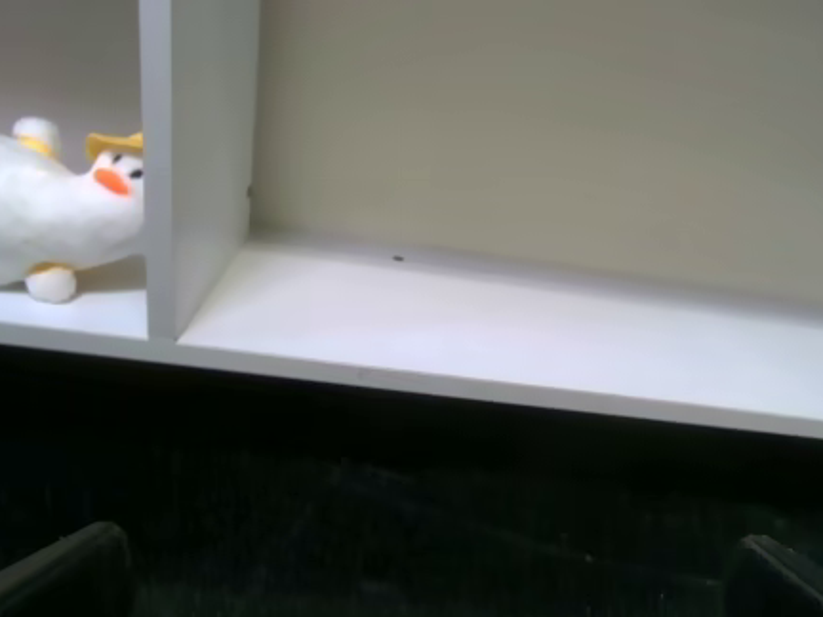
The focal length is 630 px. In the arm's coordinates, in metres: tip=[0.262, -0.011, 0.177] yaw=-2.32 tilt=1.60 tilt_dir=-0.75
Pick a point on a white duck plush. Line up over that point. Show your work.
White duck plush: pixel (20, 219)
Where the gripper would land: below the picture
Error right in the picture ≈ -0.194 m
Error up in the picture ≈ 0.212 m
Picture right, in the arm's axes = (cos(yaw), sin(yaw)) = (cos(-2.32), sin(-2.32)) = (-0.681, -0.732)
Picture up, in the arm's axes = (-sin(yaw), cos(yaw)) = (0.732, -0.681)
Move = error right * picture right + error up * picture up = -0.194 * (-0.681, -0.732) + 0.212 * (0.732, -0.681) = (0.287, -0.002) m
Goal = tip + move = (0.262, -0.011) + (0.287, -0.002) = (0.549, -0.013) m
Distance to move = sqrt(0.287^2 + (-0.002)^2) = 0.287 m
Lined up to begin with (within 0.02 m)? 0.287 >= 0.02, so no
